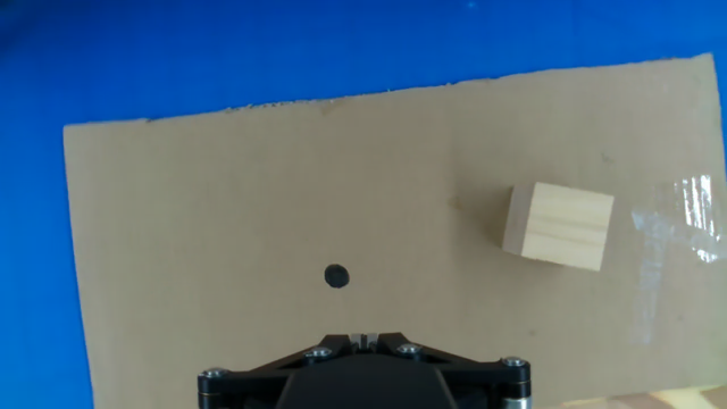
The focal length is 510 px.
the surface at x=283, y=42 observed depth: 45.6 centimetres.
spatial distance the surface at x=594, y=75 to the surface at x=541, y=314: 21.5 centimetres.
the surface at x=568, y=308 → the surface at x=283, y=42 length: 34.5 centimetres.
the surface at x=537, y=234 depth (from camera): 39.3 centimetres.
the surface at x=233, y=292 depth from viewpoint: 45.6 centimetres.
